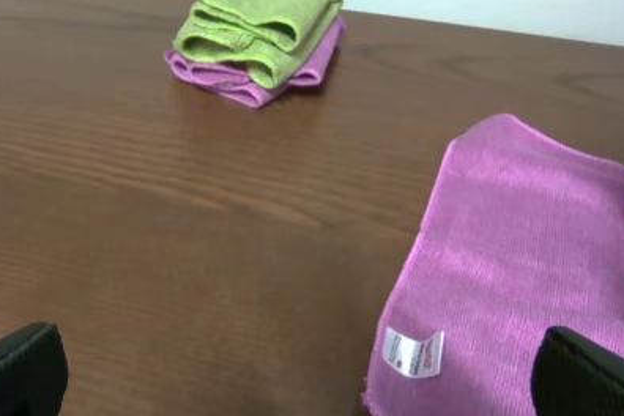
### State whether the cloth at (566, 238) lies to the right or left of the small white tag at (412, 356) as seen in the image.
right

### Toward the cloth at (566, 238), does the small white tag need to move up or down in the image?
up

